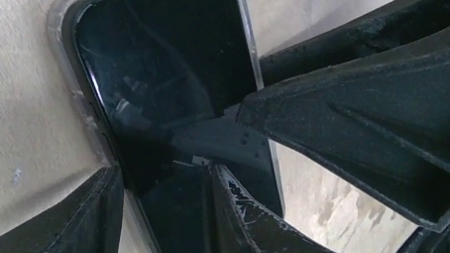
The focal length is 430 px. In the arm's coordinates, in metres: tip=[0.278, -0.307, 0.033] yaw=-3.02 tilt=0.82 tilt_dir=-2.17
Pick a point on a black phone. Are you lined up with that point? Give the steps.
Black phone: at (155, 33)
Going straight down, the gripper lands at: (147, 164)
Offset right in the picture ≈ 0.002 m
Offset up in the picture ≈ 0.048 m
Picture right, in the arm's axes = (cos(yaw), sin(yaw)) = (cos(-3.02), sin(-3.02)) = (-0.993, -0.121)
Picture up, in the arm's axes = (-sin(yaw), cos(yaw)) = (0.121, -0.993)
Move = offset right × picture right + offset up × picture up = 0.002 × (-0.993, -0.121) + 0.048 × (0.121, -0.993) = (0.004, -0.048) m
Goal = tip + move = (0.278, -0.307) + (0.004, -0.048) = (0.282, -0.355) m
Length of the move = √(0.004² + (-0.048)²) = 0.048 m
Lined up (within 0.02 m)? 0.048 ≥ 0.02, so no
